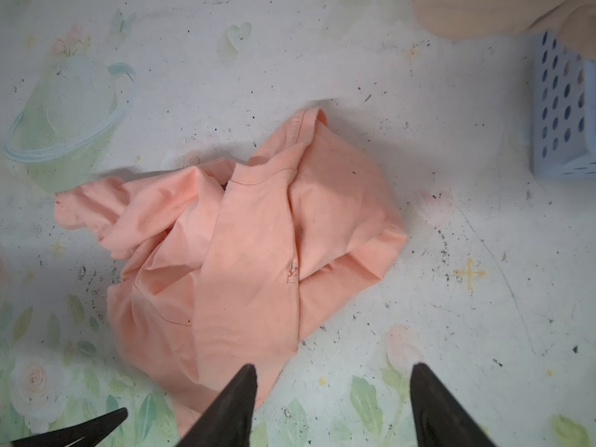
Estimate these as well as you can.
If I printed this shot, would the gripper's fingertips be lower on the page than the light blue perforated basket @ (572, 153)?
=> Yes.
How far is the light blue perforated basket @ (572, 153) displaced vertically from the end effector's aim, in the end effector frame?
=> 6 cm up.
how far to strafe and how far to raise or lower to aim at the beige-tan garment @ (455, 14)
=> 8 cm right and 13 cm up.
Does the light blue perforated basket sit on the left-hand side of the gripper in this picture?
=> no
